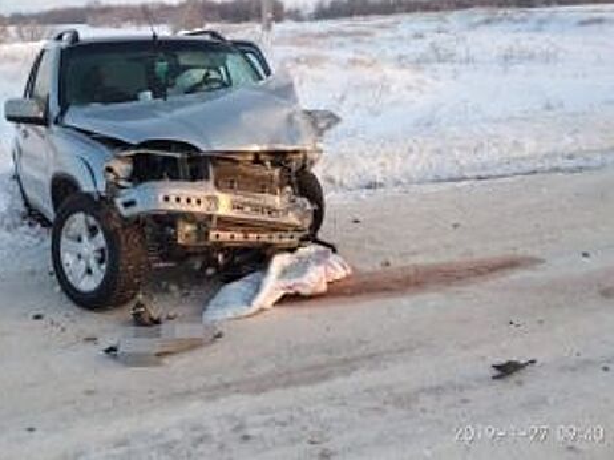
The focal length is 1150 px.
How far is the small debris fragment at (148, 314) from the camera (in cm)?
696.1
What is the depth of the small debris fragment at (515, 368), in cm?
584.4
